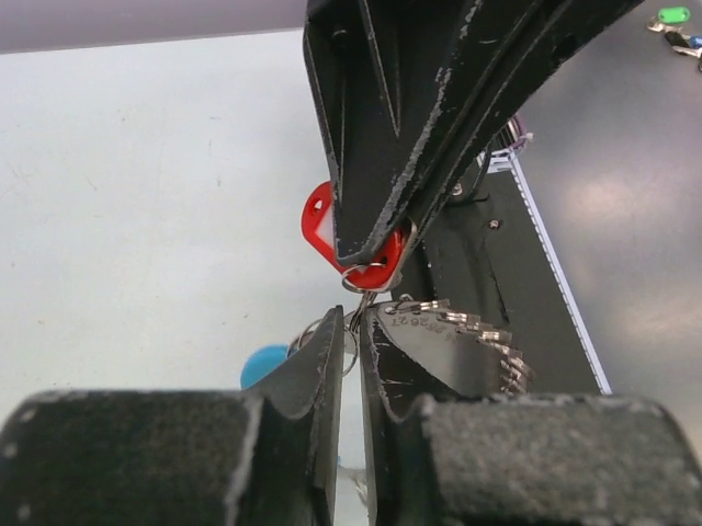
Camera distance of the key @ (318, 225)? Around 5 in.
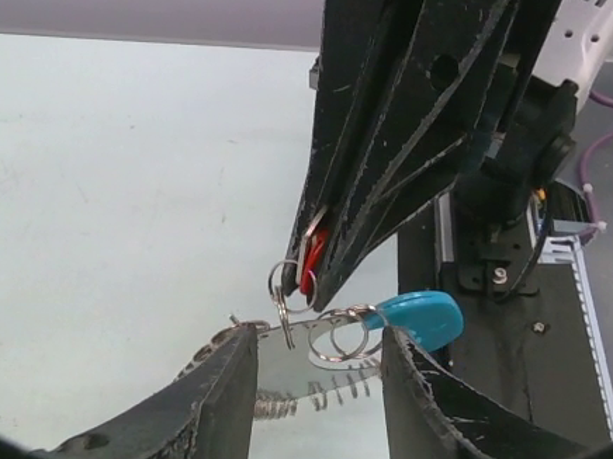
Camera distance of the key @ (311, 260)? Around 7 in.
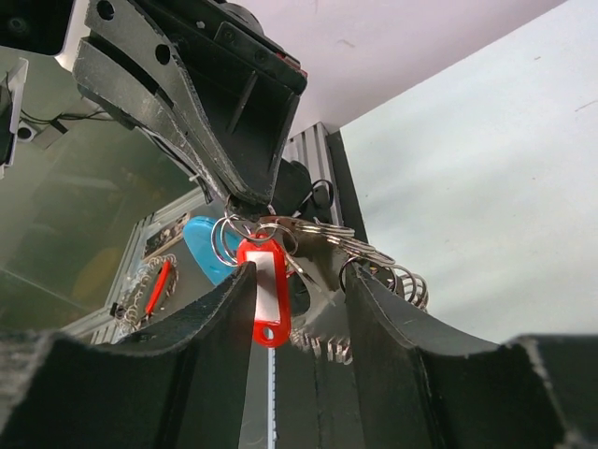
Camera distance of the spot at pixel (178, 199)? Around 36 in.
